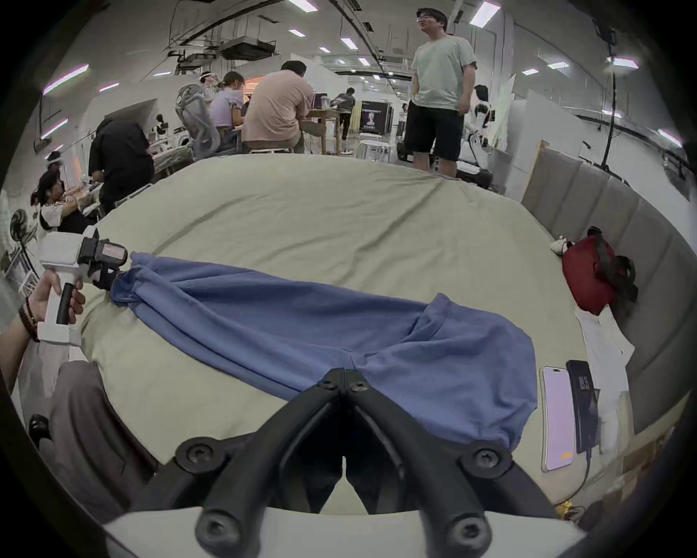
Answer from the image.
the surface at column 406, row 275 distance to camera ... 312 mm
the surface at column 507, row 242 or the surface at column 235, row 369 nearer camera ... the surface at column 235, row 369
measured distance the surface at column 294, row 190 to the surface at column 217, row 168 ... 616 mm
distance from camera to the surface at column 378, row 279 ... 301 mm
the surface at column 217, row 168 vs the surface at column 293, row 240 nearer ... the surface at column 293, row 240
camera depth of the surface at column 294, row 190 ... 529 mm
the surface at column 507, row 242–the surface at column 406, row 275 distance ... 364 mm
